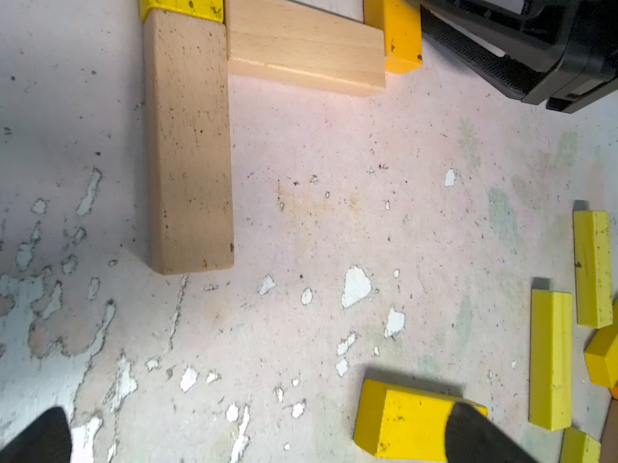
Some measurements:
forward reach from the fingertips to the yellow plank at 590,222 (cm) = 21
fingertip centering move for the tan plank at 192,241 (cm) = left 2 and up 1
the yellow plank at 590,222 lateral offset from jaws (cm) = right 27
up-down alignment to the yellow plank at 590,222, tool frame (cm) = down 7
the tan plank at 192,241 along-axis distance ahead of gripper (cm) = 5
